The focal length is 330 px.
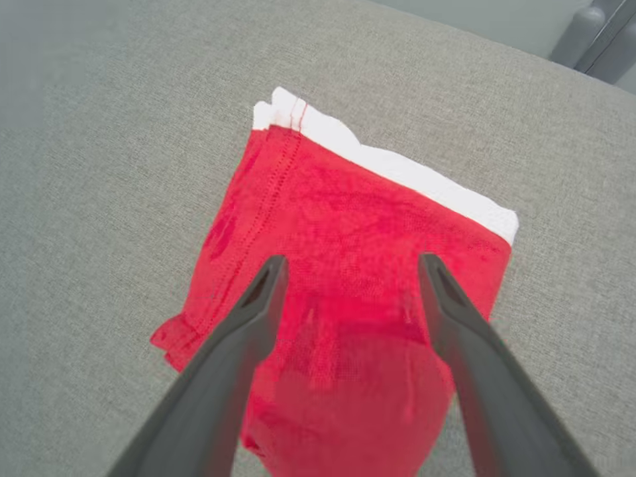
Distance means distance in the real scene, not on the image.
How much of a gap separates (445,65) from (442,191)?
14.5cm

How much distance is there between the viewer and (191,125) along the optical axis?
9.87 inches

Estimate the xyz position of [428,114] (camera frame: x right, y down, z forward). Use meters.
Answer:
(0.080, -0.089, 0.231)

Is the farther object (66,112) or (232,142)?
(66,112)

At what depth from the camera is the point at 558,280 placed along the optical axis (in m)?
0.18

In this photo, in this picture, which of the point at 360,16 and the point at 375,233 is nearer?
the point at 375,233

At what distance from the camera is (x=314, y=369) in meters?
0.16

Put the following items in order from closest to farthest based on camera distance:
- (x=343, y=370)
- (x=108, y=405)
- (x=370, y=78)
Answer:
(x=343, y=370), (x=108, y=405), (x=370, y=78)

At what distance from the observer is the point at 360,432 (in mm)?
151

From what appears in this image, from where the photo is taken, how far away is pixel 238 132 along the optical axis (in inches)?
9.55

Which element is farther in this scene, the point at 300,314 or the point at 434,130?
the point at 434,130

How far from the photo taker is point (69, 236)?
0.24 m

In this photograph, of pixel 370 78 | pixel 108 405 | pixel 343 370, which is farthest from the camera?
pixel 370 78

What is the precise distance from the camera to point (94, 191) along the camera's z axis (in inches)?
9.76

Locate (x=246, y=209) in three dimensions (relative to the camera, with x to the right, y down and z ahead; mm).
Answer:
(-38, -15, 176)

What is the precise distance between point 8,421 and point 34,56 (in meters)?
0.31

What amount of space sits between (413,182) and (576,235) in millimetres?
119

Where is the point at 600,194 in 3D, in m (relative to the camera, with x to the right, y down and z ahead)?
(0.186, -0.029, 0.200)

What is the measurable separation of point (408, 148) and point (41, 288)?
276mm

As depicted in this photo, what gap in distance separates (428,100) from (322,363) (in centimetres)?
19.6

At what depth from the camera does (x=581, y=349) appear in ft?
0.57

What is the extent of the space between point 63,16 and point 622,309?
51.7 cm

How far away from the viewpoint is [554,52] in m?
0.46
